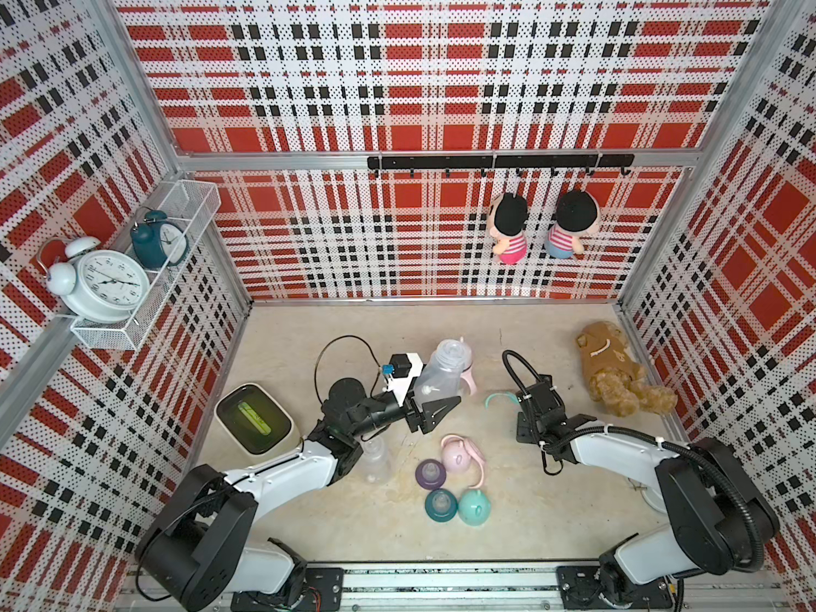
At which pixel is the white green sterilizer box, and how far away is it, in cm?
(257, 423), 91.6 cm
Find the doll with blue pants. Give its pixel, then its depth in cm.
(578, 212), 93.9 cm
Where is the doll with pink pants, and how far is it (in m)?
(507, 218), 0.960 m
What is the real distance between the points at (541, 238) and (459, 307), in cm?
31.5
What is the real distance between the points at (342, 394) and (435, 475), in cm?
36.5
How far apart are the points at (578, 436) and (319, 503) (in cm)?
55.6
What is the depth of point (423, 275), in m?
1.240
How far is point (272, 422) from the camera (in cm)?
90.3
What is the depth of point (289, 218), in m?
1.061
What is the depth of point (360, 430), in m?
0.685
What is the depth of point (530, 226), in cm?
109.9
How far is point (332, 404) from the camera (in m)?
0.620
